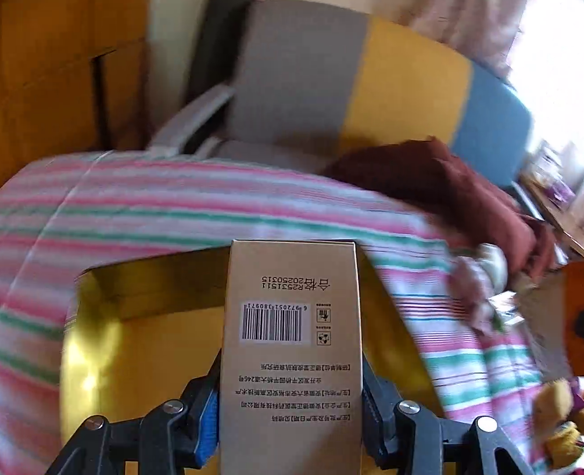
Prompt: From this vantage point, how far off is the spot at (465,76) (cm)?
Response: Roughly 70 cm from the viewpoint.

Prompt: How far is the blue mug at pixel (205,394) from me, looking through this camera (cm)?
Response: I can't find the blue mug in this picture.

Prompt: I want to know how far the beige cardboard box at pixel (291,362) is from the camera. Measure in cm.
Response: The camera is 9 cm from the beige cardboard box at pixel (291,362).

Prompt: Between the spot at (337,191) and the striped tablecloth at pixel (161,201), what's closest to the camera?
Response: The striped tablecloth at pixel (161,201), it seems.

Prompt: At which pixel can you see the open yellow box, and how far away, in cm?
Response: (161,357), 20 cm

